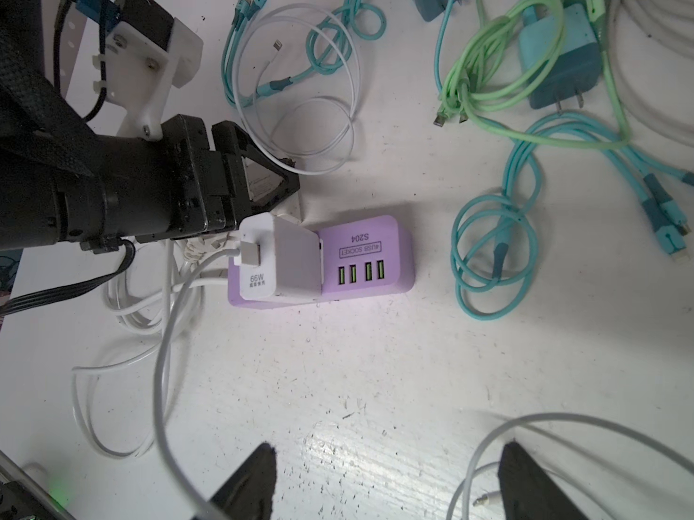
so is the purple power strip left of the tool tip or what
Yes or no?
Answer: yes
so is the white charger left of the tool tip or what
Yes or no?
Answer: yes
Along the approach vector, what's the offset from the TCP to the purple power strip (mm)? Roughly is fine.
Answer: about 150 mm
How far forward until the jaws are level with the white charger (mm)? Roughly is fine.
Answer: about 116 mm
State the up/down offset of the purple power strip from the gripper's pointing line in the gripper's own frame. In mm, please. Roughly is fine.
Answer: up 3 mm
